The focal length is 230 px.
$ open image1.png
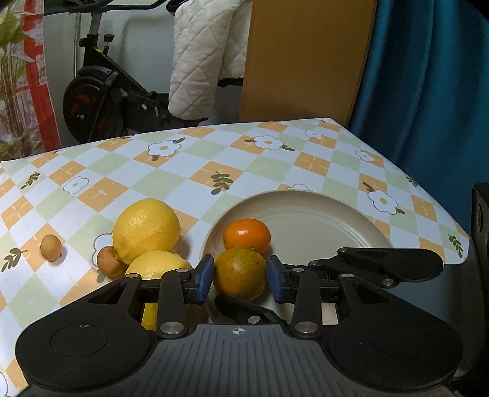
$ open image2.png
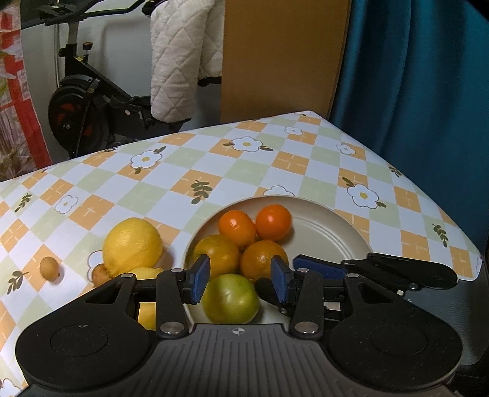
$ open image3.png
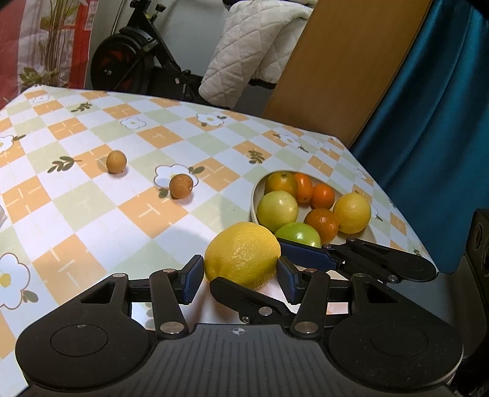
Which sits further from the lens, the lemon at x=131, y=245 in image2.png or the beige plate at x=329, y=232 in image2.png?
beige plate
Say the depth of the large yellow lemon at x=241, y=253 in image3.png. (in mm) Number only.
144
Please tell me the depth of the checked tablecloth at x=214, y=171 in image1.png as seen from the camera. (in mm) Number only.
317
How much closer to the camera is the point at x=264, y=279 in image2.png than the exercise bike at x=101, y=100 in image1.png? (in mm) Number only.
714
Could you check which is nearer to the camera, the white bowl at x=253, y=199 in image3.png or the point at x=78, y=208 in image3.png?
point at x=78, y=208 in image3.png
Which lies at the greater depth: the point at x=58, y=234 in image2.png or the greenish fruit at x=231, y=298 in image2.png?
point at x=58, y=234 in image2.png
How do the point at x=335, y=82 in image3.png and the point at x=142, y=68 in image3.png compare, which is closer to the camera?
point at x=335, y=82 in image3.png
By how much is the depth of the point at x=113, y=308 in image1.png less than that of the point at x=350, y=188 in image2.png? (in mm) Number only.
266
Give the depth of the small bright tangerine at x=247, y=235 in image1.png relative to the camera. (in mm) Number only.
190
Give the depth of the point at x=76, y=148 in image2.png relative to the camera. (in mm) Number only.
1027
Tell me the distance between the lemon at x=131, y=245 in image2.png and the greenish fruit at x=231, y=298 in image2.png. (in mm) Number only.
98
